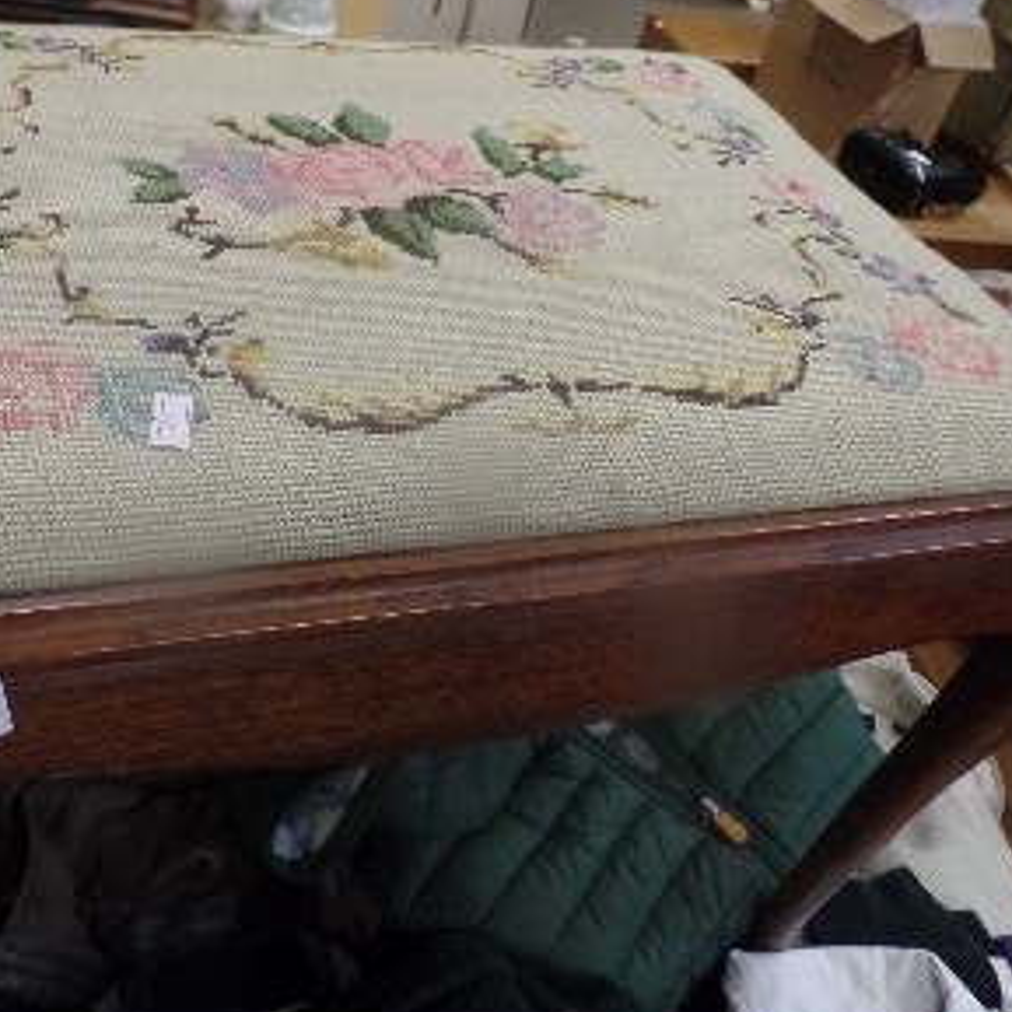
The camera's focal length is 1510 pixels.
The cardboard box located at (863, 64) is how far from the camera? 2.734 metres
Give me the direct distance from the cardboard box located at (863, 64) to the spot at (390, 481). 2.062 metres
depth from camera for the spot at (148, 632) 0.934 metres
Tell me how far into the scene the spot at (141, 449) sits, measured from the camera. 0.962 metres
